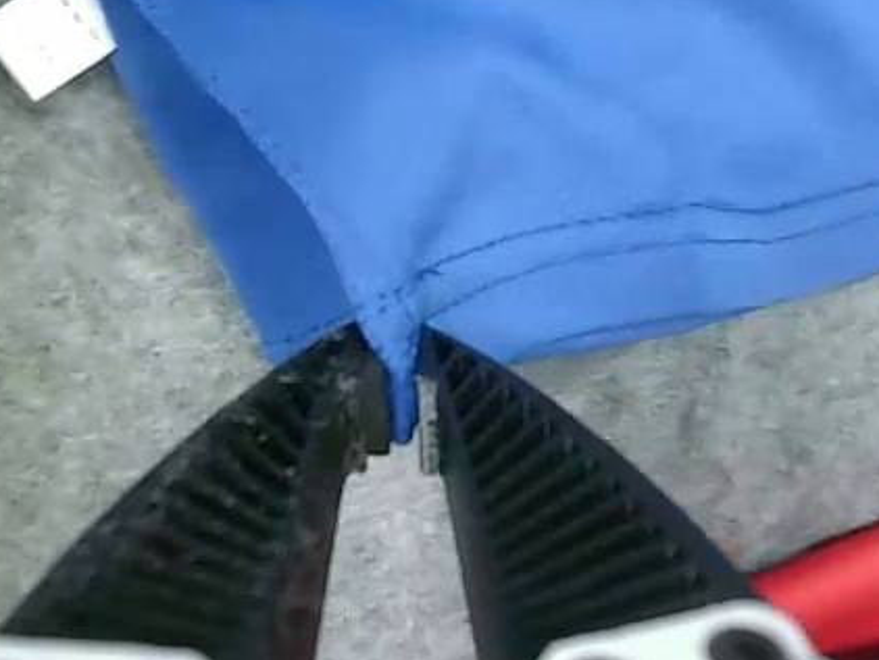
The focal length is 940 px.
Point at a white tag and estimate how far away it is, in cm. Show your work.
Pixel: (44, 28)
Edge pixels: (3, 64), (99, 2)
Span in the image = √((99 − 3)² + (64 − 2)²) = 114 px
Real span ≈ 1.7 cm
Distance = focal length × real span / span in the image = 940 × 1.7 / 114 = 14.0 cm
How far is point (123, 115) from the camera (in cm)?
15.7
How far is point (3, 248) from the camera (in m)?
0.161
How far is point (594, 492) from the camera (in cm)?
10.0
